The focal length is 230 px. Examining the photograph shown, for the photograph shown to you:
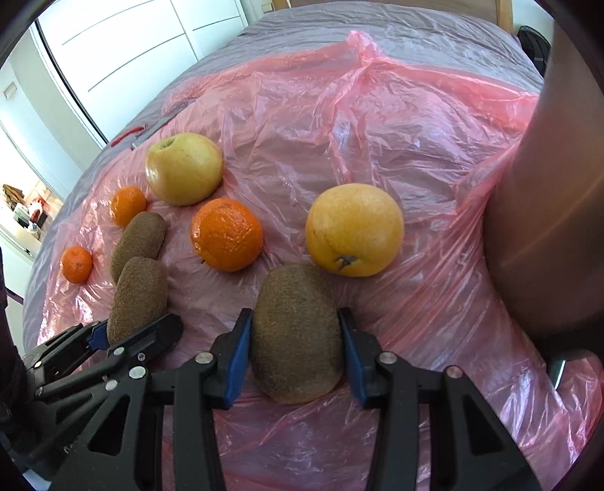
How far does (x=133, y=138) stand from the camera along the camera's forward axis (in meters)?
0.363

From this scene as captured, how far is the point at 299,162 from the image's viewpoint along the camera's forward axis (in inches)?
6.05

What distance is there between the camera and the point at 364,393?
6.3cm

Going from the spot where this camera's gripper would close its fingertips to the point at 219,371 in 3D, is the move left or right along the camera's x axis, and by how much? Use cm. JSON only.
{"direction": "left", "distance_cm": 2.8}

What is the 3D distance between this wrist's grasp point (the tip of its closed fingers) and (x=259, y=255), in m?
0.044

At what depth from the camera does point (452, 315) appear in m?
0.096

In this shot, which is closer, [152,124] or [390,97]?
[390,97]

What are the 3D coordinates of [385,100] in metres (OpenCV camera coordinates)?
(0.082, -0.139, 0.165)

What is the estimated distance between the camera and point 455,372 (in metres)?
0.060

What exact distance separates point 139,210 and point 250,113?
0.489 ft

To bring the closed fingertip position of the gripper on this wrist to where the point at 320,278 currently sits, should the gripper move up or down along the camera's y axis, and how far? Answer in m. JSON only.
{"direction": "up", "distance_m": 0.025}

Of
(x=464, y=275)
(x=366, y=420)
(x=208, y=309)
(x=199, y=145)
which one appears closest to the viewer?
(x=366, y=420)

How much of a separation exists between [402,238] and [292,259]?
63mm

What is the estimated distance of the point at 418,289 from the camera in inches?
4.22

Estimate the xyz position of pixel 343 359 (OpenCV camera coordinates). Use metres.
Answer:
(0.022, 0.047, 0.094)

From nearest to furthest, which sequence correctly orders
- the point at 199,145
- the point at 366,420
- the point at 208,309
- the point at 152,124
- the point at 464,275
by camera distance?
the point at 366,420 → the point at 464,275 → the point at 208,309 → the point at 199,145 → the point at 152,124

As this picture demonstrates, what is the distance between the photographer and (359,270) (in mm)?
110

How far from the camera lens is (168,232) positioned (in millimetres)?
173

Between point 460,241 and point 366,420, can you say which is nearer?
point 366,420

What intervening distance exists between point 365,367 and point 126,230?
0.659ft

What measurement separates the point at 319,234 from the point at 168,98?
1.733 ft

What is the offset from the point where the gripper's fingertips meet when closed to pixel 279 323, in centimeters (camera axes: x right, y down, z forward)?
(-0.8, -0.7, -3.2)

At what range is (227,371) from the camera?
7.1cm

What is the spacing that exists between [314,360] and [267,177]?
12.4 cm

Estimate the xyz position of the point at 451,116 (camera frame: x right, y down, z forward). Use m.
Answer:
(0.138, -0.122, 0.144)

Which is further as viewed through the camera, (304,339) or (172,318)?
(172,318)

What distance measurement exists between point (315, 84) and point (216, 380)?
27.0 centimetres
